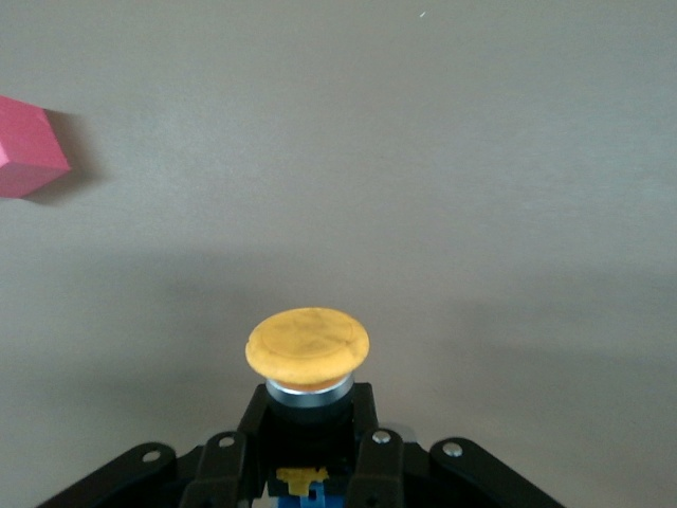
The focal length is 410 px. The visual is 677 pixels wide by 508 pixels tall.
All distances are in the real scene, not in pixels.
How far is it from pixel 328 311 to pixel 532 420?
0.26m

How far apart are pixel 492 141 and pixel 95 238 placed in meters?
0.33

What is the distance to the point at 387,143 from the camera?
311 mm

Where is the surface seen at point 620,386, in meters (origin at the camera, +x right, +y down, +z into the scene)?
(0.214, 0.101, 0.311)

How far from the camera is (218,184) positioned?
12.97 inches

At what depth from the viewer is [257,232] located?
0.33 metres

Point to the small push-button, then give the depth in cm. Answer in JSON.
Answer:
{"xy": [308, 350], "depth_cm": 12.2}

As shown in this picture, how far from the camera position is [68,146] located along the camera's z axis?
34.2 cm

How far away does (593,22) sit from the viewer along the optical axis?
11.34 inches

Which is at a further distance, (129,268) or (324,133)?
(129,268)

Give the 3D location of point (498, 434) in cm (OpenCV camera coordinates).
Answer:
(12.7, 14.3, 32.6)

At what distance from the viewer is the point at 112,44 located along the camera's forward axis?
0.33 meters

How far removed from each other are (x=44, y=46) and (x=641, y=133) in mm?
471

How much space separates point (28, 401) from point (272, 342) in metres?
0.38

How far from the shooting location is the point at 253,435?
123 millimetres

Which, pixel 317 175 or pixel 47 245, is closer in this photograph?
pixel 317 175

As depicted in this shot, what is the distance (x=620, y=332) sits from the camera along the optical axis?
30.7 cm

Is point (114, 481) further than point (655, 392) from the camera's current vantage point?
No
